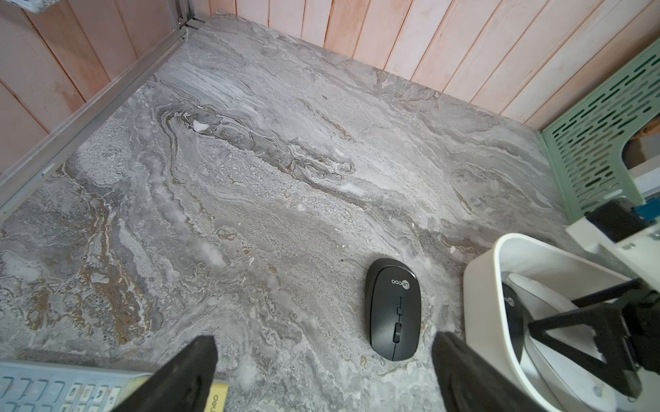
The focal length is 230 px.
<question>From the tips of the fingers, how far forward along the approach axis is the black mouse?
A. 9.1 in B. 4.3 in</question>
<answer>B</answer>
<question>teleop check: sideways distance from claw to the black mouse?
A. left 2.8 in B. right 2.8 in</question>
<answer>B</answer>
